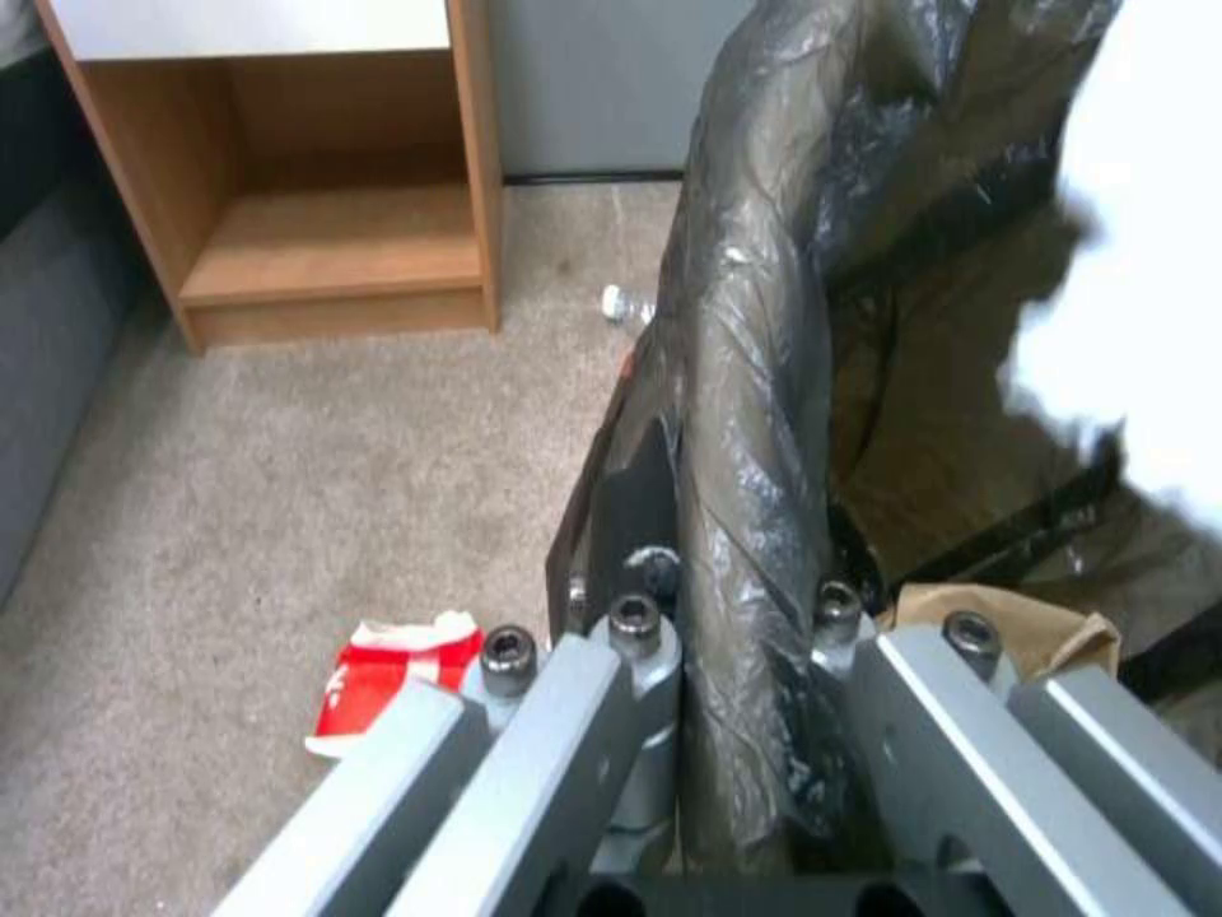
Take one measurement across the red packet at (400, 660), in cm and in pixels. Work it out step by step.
Real size ≈ 13.1 cm
Opposite edges: (322, 706), (472, 620)
Size in the image = √((472 - 322)² + (706 - 620)²) = 173 px
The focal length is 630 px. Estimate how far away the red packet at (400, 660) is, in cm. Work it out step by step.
Distance from the camera = focal length × real size / size in the image = 630 × 13.1 / 173 = 47.7 cm
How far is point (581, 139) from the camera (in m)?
0.979
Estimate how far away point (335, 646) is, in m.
0.550
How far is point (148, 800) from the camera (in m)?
0.471
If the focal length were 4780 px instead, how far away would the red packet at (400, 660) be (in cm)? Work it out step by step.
Distance from the camera = focal length × real size / size in the image = 4780 × 13.1 / 173 = 362.0 cm
